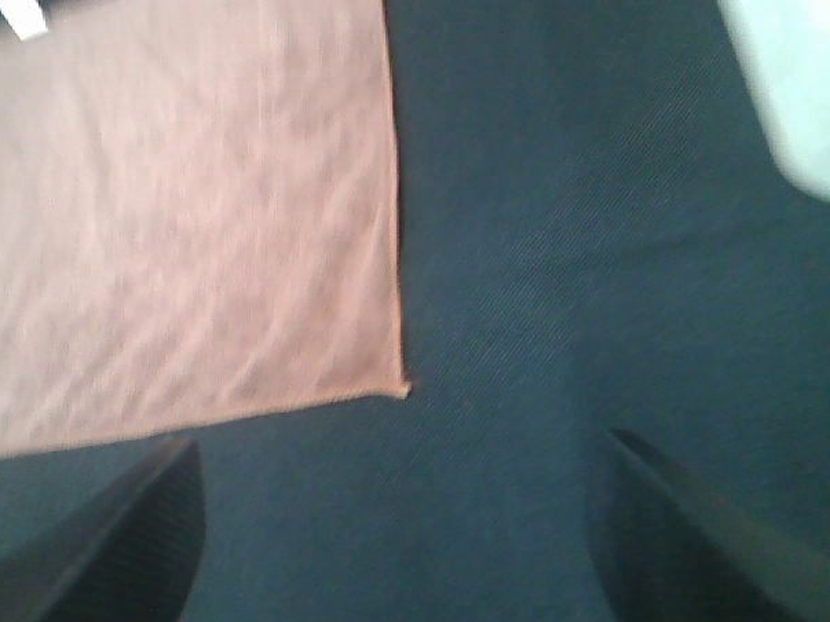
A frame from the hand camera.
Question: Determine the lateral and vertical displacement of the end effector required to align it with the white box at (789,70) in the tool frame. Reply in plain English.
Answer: Before approaching the white box at (789,70), the arm must first move 18.0cm to the right and 6.0cm up.

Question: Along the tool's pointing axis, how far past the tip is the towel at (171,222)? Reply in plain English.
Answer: The approach depth from the fingertips to the towel at (171,222) is about 29.3cm.

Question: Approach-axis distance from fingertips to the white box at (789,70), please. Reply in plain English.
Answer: The along-axis distance from the fingertips to the white box at (789,70) works out to 21.8cm.

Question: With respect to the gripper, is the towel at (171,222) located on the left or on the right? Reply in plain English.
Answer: To line up with the towel at (171,222), the gripper must shift left.

